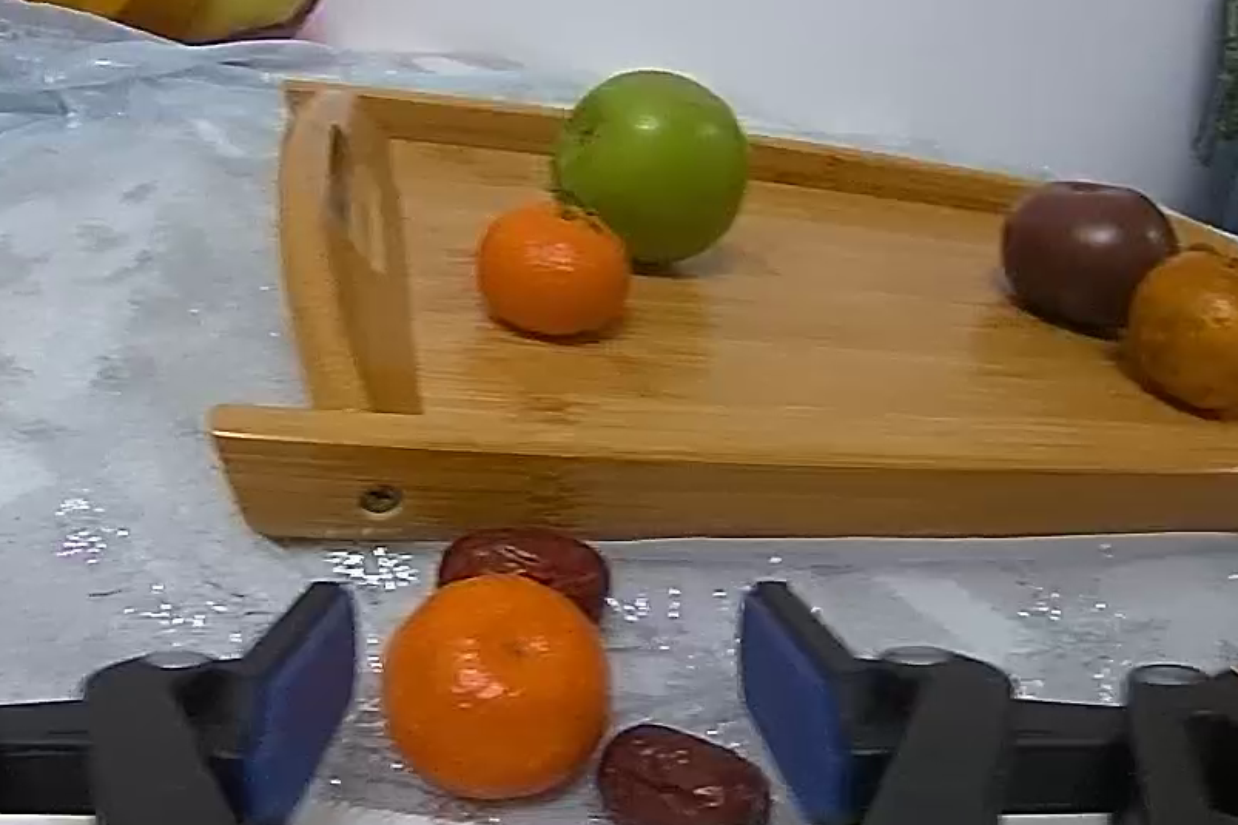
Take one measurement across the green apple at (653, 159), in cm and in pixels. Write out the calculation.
Actual size ≈ 5.8 cm
Edge pixels: (581, 99), (731, 224)
Apparent size = sqrt((731 - 581)^2 + (224 - 99)^2) = 195 px
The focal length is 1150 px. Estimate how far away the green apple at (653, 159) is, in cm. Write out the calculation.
Distance = focal length * actual size / apparent size = 1150 * 5.8 / 195 = 34.2 cm
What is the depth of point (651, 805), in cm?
16.5
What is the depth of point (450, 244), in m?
0.349
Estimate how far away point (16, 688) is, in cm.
16.9
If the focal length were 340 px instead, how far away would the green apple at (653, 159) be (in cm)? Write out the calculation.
Distance = focal length * actual size / apparent size = 340 * 5.8 / 195 = 10.1 cm
